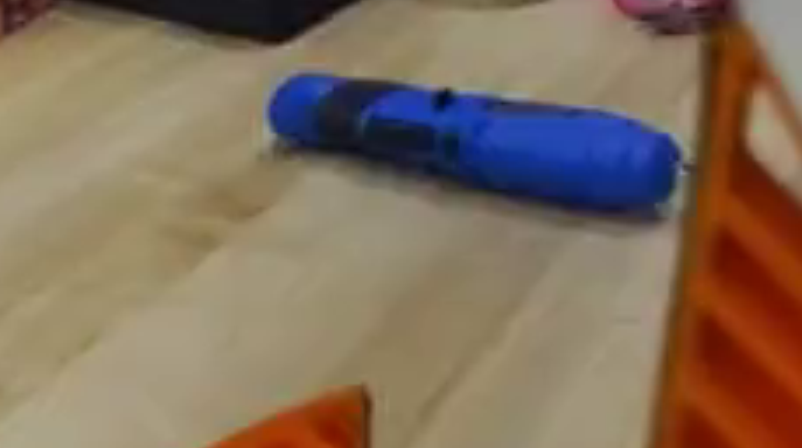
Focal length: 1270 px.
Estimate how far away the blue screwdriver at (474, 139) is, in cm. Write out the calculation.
Actual size ≈ 4.2 cm
Opposite edges: (466, 182), (483, 96)
Size in the image = √((483 - 466)² + (182 - 96)²) = 88 px
Distance from the camera = focal length × actual size / size in the image = 1270 × 4.2 / 88 = 60.6 cm
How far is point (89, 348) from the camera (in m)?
0.505
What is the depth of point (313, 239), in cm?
58.4
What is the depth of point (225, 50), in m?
0.779
